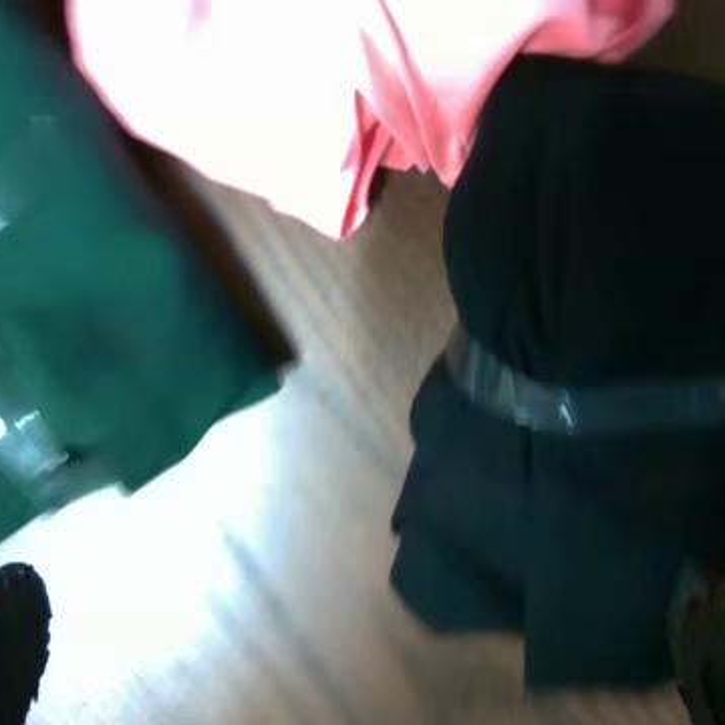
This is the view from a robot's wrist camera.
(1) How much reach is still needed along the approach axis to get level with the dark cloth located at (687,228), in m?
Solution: 0.088 m forward.
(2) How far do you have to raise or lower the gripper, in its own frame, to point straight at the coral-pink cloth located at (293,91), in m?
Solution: The up/down offset of the coral-pink cloth located at (293,91) from the tool axis, in the gripper's own frame, is 0.061 m up.
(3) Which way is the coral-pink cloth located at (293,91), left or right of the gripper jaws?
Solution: Left, that's it.
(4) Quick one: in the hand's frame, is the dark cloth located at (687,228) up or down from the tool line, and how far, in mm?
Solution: The up/down offset of the dark cloth located at (687,228) from the tool axis, in the tool frame, is 32 mm up.
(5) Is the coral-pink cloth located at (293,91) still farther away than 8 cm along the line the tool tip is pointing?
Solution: Yes.
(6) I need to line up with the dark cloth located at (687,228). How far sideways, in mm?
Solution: 85 mm right to line up with the dark cloth located at (687,228).
